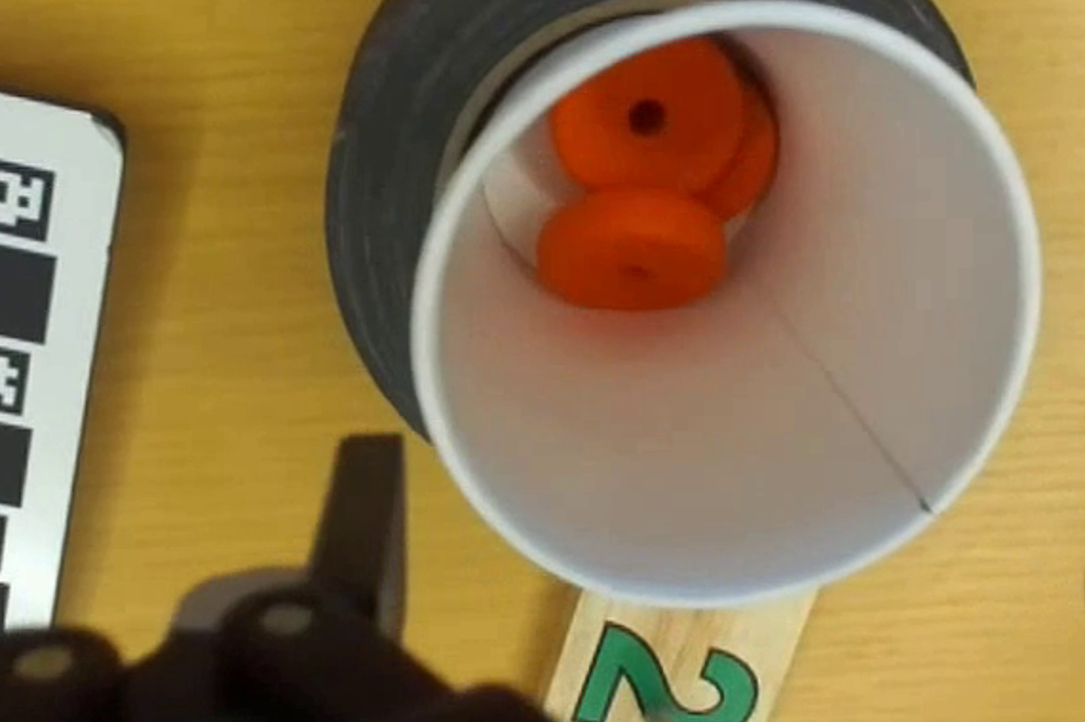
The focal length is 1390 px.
Taking the top-left corner as the origin, which would have the minimum y pixel coordinate, the round orange block at 629,240 or the white cup at 713,449?
(A) the white cup
(B) the round orange block
B
Plotting raw top-origin pixel (x, y) centers on a standard y-up chart, which point sits nearer the chart's bottom, the white cup at 713,449 or the round orange block at 629,240?
(A) the round orange block
(B) the white cup
A
